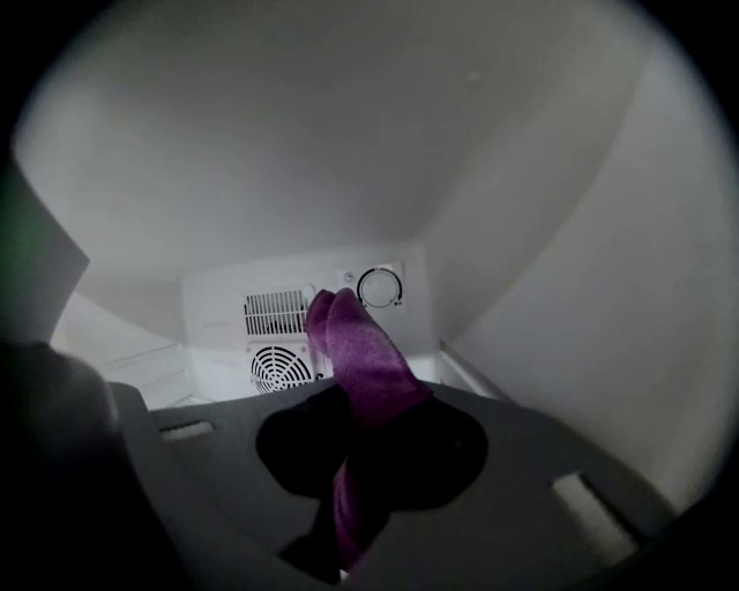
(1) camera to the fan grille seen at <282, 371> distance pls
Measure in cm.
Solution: about 16.7 cm
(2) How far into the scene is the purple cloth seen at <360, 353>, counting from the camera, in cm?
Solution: about 8.7 cm
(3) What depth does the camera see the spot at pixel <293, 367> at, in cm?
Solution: about 16.6 cm
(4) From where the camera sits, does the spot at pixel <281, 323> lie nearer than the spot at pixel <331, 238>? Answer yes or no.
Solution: no
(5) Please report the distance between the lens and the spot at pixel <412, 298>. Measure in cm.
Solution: about 16.3 cm
